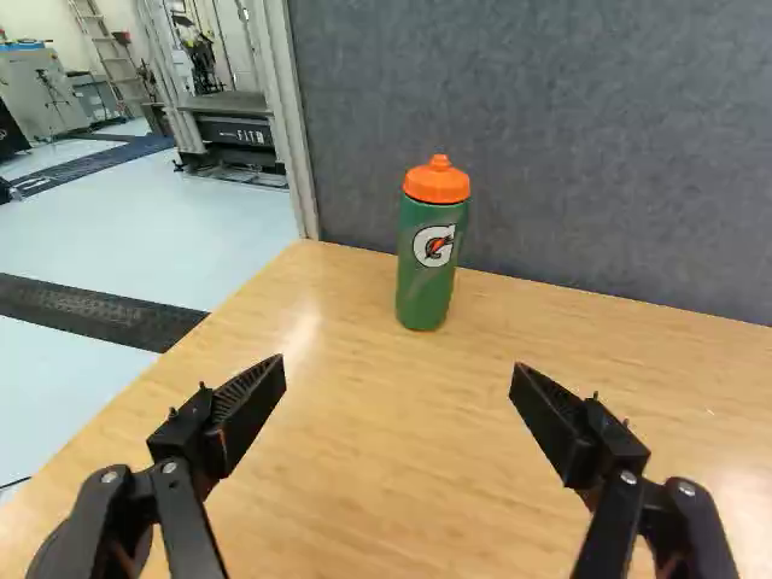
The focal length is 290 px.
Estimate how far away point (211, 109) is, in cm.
236.4
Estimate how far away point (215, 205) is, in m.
2.372
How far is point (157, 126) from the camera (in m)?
2.741
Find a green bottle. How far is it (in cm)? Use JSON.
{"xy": [436, 199], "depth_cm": 28.4}
